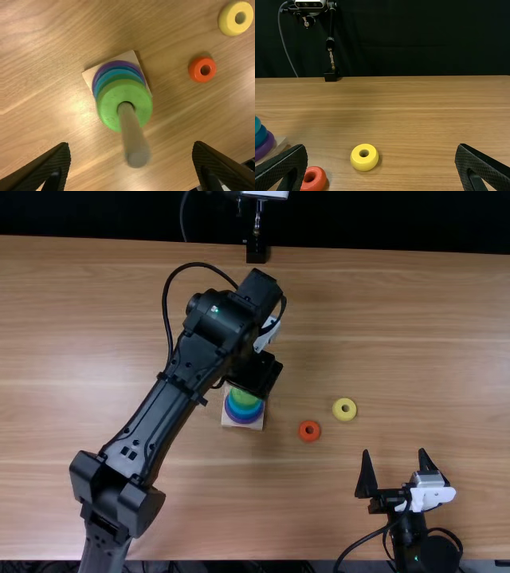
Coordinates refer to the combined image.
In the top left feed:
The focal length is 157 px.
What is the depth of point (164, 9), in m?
0.234
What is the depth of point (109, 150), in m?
0.293
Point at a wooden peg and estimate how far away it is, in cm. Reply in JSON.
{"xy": [133, 139], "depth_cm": 9.2}
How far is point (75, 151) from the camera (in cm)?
28.6
